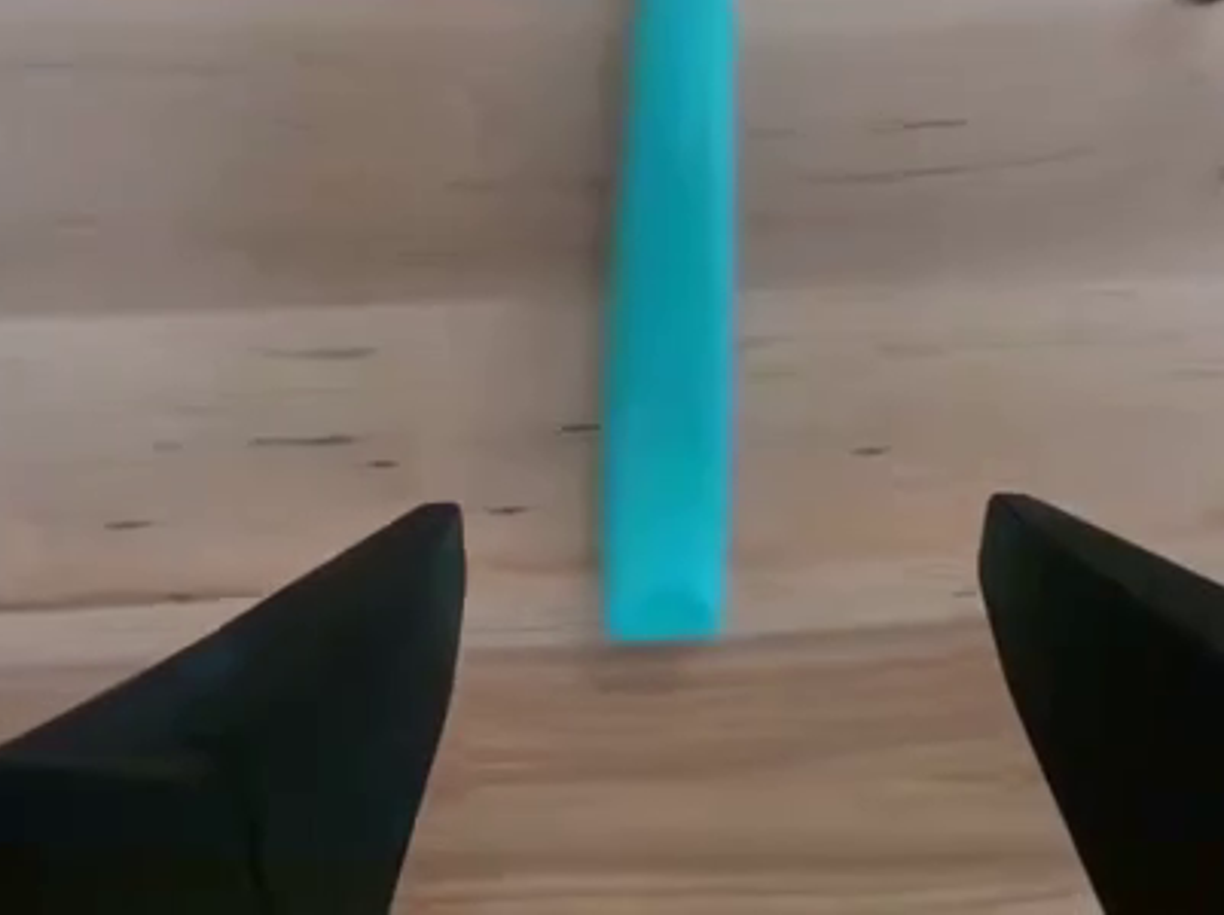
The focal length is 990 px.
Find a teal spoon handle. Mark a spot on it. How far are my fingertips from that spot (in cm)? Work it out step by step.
Where the fingertips would meet: pixel (726, 538), depth: about 10.9 cm
Teal spoon handle: pixel (669, 218), depth: about 13.3 cm
Ahead = object depth - fingertip depth = 13.3 - 10.9 = 2.4 cm
Right of the fingertips: about -0.5 cm
Down from the fingertips: about -3.9 cm
Straight-line distance = sqrt(ahead^2 + right^2 + down^2) = sqrt(2.4^2 + (-0.5)^2 + (-3.9)^2) = 4.6 cm
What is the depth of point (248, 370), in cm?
14.4
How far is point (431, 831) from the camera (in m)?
0.173
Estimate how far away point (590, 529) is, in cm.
15.7
